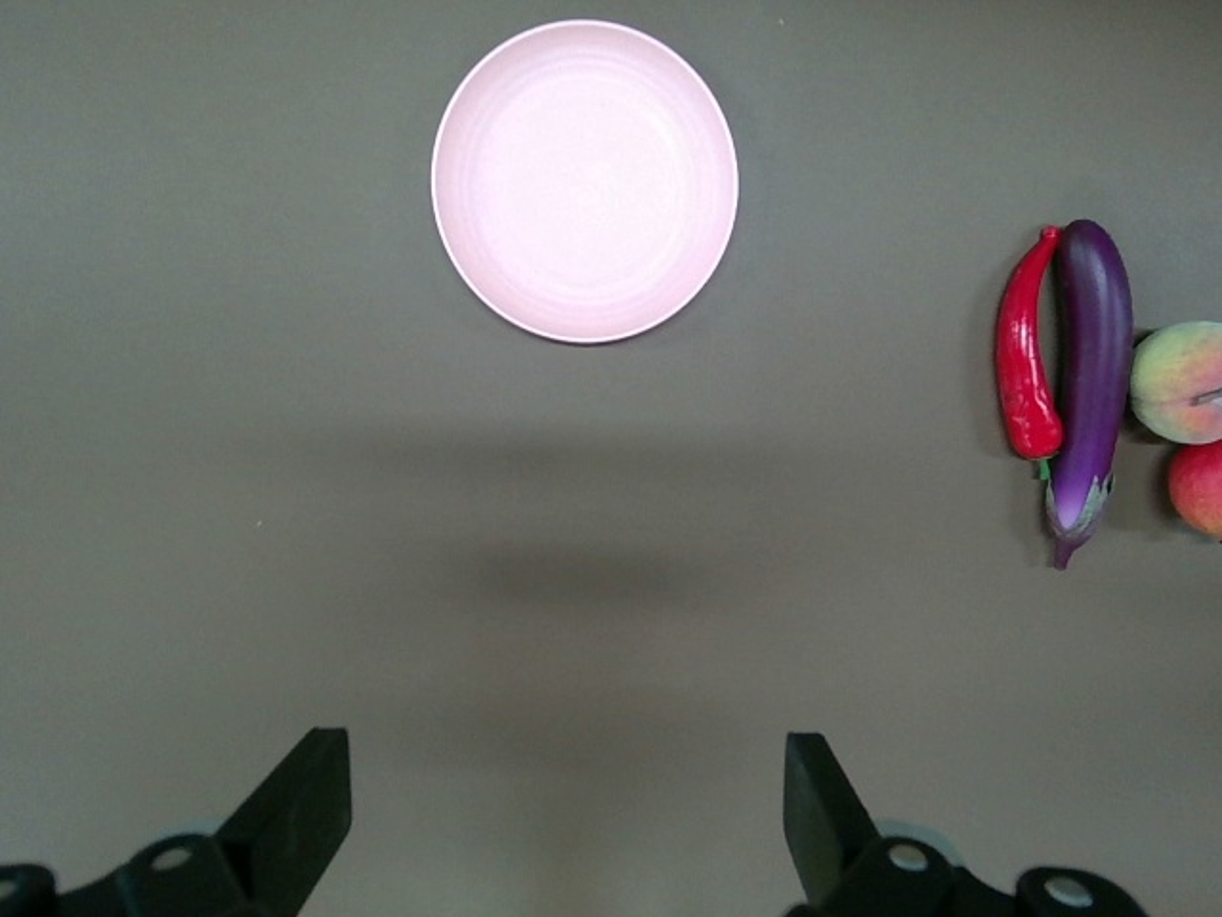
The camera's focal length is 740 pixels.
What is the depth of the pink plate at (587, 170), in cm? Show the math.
Real span ≈ 19.5 cm
Edge pixels: (432, 182), (736, 182)
Apparent span = 736 - 432 = 304 px
Distance = focal length × real span / apparent span = 740 × 19.5 / 304 = 47.5 cm
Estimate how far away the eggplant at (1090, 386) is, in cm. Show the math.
Real span ≈ 22.0 cm
Edge pixels: (1083, 542), (1098, 226)
Apparent span = √((1098 - 1083)² + (542 - 226)²) = 316 px
Distance = focal length × real span / apparent span = 740 × 22.0 / 316 = 51.5 cm
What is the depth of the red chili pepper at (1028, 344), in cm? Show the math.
Real span ≈ 14.2 cm
Edge pixels: (1027, 255), (1031, 459)
Apparent span = √((1031 - 1027)² + (459 - 255)²) = 204 px
Distance = focal length × real span / apparent span = 740 × 14.2 / 204 = 51.5 cm
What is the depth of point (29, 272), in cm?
49.5
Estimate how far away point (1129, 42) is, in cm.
48.9
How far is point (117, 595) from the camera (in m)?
0.542
